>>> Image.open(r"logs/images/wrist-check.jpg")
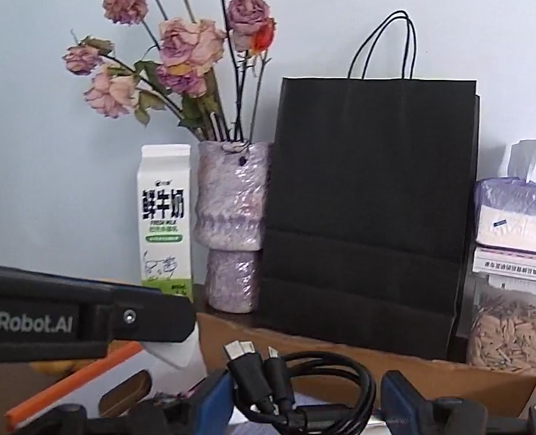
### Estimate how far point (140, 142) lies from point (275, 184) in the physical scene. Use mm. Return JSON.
{"result_mm": 384}

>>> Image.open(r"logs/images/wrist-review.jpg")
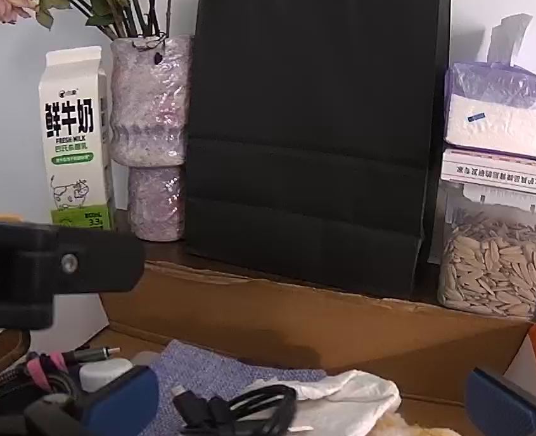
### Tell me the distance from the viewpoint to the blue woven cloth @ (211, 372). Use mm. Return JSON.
{"result_mm": 241}

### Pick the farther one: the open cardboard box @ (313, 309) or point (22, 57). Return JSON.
{"result": "point (22, 57)"}

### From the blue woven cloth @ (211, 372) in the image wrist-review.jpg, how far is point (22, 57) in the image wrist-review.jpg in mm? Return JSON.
{"result_mm": 771}

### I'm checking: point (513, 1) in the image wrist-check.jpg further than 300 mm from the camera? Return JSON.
{"result": true}

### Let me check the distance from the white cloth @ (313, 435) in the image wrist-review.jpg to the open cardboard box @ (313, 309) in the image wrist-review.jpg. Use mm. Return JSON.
{"result_mm": 128}

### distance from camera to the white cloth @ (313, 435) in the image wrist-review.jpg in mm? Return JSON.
{"result_mm": 165}

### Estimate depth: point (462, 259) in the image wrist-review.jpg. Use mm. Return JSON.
{"result_mm": 386}

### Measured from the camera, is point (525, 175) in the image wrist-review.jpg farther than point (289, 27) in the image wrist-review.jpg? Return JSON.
{"result": false}

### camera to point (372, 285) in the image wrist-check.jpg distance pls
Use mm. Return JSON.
{"result_mm": 509}

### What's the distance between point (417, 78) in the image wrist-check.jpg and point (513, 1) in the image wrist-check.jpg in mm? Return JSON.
{"result_mm": 180}

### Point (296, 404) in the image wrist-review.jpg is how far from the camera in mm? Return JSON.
{"result_mm": 184}

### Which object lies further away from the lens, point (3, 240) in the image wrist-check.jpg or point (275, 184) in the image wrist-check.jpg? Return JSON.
{"result": "point (3, 240) in the image wrist-check.jpg"}

